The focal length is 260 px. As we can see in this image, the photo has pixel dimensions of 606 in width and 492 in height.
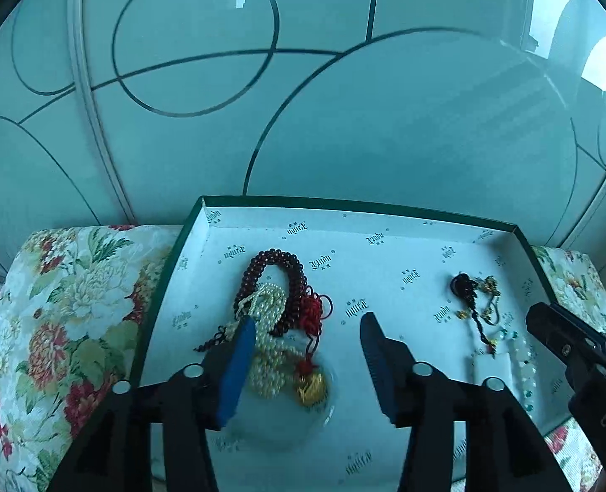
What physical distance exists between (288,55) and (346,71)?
0.047 m

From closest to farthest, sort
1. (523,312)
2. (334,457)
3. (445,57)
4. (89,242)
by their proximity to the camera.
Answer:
(334,457), (445,57), (523,312), (89,242)

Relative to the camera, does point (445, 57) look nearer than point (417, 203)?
Yes

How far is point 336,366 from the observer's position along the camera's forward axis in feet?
0.498

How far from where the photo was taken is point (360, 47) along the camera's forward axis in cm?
15.3

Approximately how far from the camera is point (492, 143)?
199mm

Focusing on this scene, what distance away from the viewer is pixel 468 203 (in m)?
0.258

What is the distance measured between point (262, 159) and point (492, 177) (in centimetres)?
25.5

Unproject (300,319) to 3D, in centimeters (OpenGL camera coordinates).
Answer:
(-0.1, -4.9, -16.5)

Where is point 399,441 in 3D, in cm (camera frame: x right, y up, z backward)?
(5.9, -12.0, -11.6)

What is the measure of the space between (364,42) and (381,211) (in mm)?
146

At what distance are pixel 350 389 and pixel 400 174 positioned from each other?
20.0cm

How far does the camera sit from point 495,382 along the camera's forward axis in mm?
58

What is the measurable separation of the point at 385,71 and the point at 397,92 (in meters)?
0.021

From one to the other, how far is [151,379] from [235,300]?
8.1 centimetres

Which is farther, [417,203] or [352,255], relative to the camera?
[417,203]

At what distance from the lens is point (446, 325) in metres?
0.172

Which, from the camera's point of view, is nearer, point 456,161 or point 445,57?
point 445,57

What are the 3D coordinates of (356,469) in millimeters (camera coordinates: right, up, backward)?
(30, -130, -105)

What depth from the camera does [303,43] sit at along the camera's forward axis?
0.152 meters

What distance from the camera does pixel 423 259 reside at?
0.217 meters

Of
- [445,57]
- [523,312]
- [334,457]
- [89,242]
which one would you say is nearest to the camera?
[334,457]

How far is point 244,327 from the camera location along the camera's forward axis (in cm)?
10.3
